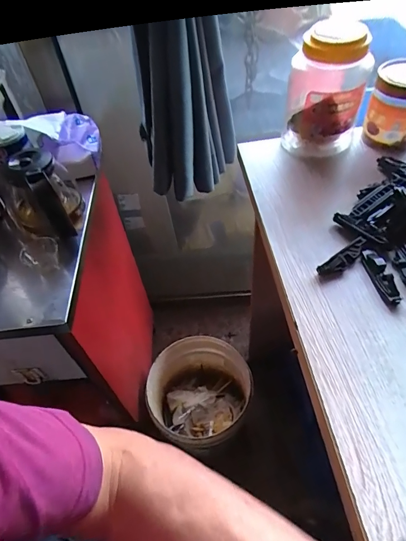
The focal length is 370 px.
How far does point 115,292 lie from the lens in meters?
1.137

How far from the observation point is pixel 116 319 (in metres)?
1.198

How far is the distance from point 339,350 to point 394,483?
4.85 inches

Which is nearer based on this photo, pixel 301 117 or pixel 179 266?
pixel 301 117

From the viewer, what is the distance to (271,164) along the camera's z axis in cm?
61.5

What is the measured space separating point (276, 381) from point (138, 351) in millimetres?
477

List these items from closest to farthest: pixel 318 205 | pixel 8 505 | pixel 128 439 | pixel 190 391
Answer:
1. pixel 8 505
2. pixel 128 439
3. pixel 318 205
4. pixel 190 391

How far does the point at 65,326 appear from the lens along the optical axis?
49.8 cm

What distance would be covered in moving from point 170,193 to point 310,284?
2.789 ft

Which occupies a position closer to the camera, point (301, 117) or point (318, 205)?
point (301, 117)

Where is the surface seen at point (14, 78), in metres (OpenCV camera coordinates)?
(-0.341, -0.346, 0.660)

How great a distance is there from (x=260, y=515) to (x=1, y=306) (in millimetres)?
461

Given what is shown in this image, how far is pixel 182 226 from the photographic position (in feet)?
4.661

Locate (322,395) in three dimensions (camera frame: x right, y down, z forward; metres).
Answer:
(0.114, 0.119, 0.349)

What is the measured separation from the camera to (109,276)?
1096 millimetres

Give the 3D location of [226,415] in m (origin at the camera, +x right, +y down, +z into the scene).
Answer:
(0.065, 0.398, 1.005)

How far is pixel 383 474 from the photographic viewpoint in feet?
1.011

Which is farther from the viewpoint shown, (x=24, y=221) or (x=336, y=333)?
(x=24, y=221)

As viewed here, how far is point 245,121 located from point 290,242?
2.658 ft

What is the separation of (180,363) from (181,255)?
18.79 inches

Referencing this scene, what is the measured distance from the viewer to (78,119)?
66.6 cm

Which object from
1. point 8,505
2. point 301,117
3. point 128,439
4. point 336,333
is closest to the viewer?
point 8,505

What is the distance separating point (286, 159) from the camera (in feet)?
2.061
